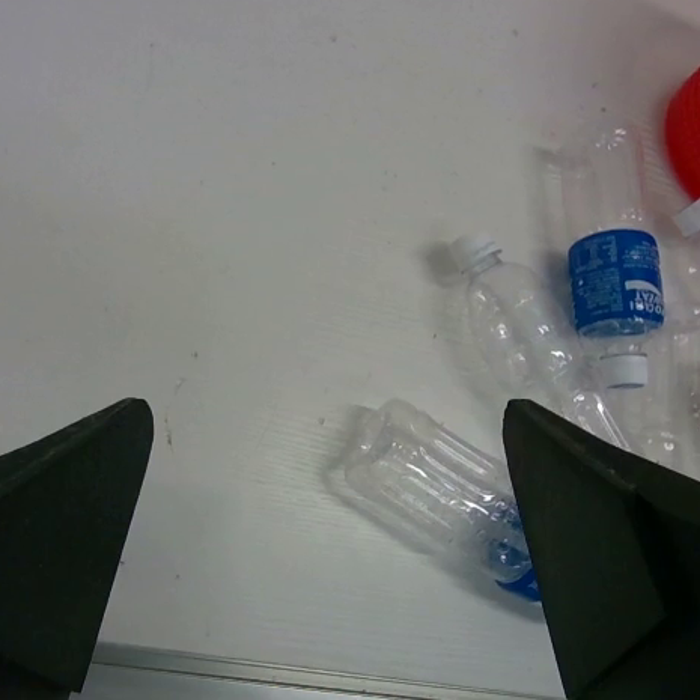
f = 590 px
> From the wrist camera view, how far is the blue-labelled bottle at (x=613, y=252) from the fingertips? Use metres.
0.356 metres
